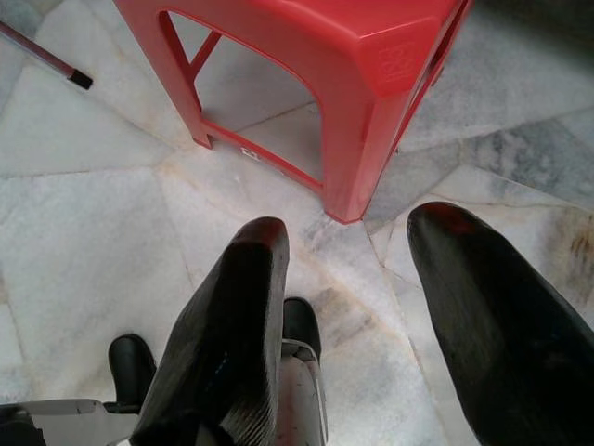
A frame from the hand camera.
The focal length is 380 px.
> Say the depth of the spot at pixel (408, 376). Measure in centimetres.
Roughly 62.1 cm.
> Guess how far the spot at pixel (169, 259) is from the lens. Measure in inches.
About 26.0 in from the camera.
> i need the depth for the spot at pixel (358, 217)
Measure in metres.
It's 0.631 m away.
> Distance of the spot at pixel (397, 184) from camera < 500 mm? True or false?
false
